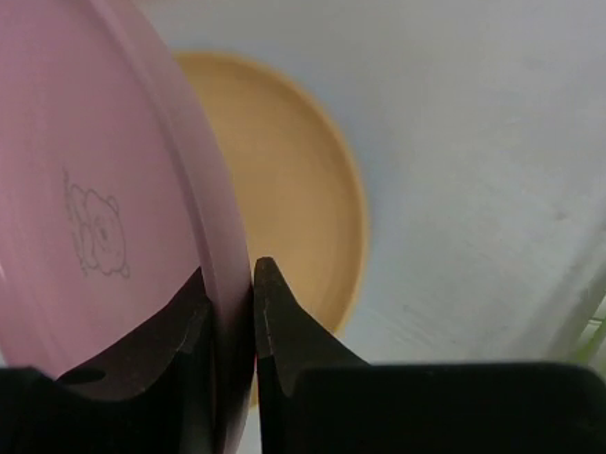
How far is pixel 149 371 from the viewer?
0.242ft

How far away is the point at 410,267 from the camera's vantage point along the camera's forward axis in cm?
30.3

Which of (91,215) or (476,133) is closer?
(91,215)

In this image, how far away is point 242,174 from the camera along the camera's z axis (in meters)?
0.300

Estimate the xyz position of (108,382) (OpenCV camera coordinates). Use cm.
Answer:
(-2.4, 2.0, 6.8)

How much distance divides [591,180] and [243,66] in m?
0.189

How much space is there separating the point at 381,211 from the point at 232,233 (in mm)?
198

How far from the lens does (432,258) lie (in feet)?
0.988

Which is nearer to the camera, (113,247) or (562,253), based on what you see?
(113,247)

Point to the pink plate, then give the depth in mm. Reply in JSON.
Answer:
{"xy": [50, 167], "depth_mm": 181}

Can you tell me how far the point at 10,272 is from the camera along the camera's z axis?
0.209 metres

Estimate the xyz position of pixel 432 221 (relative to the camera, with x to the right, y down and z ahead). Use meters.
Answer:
(0.069, -0.003, 0.301)

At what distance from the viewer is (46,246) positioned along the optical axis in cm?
19.8

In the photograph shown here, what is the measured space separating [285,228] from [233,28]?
12.4 centimetres

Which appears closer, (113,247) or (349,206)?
(113,247)

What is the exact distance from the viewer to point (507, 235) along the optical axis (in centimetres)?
29.6

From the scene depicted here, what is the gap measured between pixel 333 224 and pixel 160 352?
0.207 m

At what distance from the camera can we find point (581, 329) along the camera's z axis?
0.291 meters
